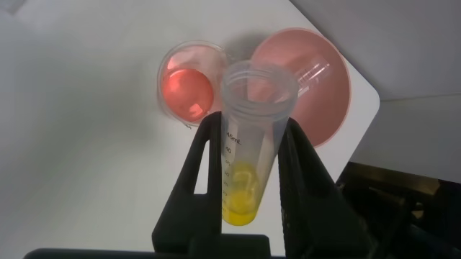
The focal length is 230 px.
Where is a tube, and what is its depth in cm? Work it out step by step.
Location: (315, 70)
Edge pixels: (301, 58), (317, 86)
Size in the image = √((317 − 301)² + (86 − 58)²) = 32 px
Real size ≈ 4.6 cm
Depth = focal length × real size / size in the image = 230 × 4.6 / 32 = 33.1 cm
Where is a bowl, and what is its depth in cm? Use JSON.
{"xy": [325, 108], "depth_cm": 32.8}
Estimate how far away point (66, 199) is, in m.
0.281
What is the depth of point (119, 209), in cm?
29.8
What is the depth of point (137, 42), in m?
0.296
